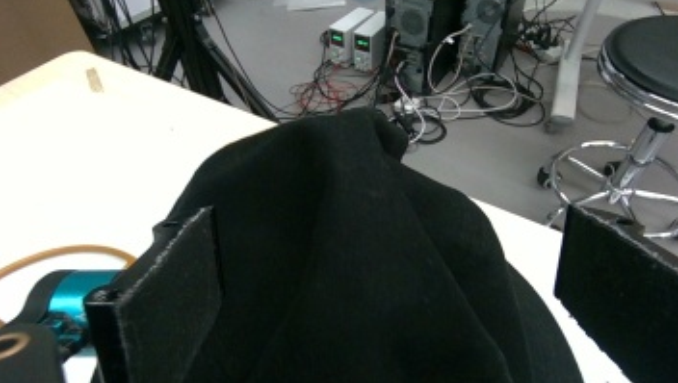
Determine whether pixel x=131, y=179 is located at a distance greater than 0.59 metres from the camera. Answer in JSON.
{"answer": false}
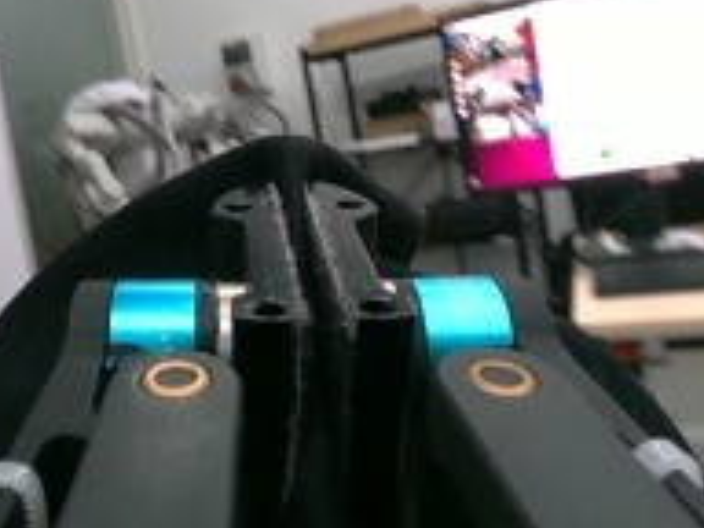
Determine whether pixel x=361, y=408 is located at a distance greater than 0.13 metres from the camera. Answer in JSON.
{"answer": false}
